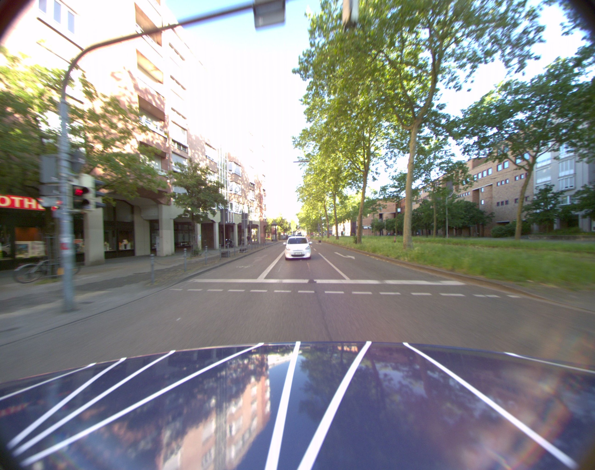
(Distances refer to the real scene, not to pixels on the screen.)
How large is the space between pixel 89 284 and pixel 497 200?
65167 millimetres

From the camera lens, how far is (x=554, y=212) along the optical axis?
94.4 ft

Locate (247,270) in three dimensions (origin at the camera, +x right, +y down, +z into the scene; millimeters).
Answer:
(-2564, 1657, 10444)

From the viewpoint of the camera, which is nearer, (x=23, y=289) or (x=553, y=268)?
(x=553, y=268)

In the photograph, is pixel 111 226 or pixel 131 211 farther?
pixel 131 211

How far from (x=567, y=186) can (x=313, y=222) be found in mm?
50100

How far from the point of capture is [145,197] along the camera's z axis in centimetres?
1480

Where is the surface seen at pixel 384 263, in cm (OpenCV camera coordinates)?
(451, 138, 1097)

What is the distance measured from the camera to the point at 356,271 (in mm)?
8891

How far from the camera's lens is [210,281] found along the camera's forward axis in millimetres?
8195

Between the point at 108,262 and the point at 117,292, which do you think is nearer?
the point at 117,292

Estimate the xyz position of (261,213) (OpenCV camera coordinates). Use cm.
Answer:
(-656, -421, 3681)

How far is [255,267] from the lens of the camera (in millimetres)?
11618

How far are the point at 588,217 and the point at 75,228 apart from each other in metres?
51.3

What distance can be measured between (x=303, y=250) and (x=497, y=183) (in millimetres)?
56269

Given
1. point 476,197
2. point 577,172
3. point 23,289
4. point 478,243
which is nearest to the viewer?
point 23,289

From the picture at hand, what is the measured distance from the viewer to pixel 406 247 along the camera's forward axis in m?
12.1

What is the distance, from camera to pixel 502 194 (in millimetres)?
44715

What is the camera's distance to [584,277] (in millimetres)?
5217

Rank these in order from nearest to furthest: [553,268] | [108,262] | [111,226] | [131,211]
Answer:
1. [553,268]
2. [108,262]
3. [111,226]
4. [131,211]

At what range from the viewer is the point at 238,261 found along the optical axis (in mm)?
14775

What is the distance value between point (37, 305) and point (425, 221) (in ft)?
176

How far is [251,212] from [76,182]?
29092 millimetres
